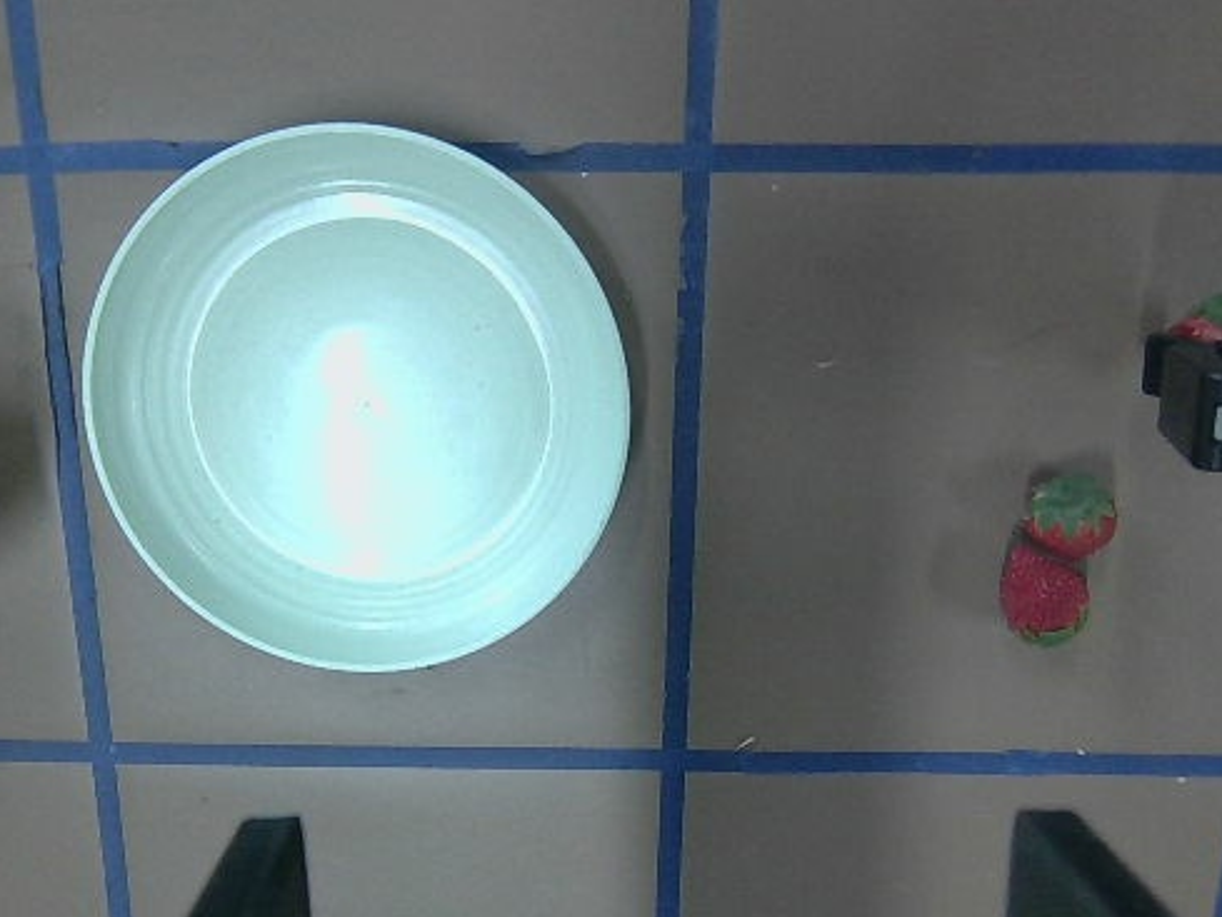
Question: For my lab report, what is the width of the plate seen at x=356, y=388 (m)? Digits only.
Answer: 0.197

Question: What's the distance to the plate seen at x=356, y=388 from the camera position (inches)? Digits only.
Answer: 17.3

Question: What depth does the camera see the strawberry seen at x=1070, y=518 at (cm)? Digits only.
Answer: 42.7

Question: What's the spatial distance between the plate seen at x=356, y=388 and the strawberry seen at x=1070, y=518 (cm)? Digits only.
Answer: 26.8

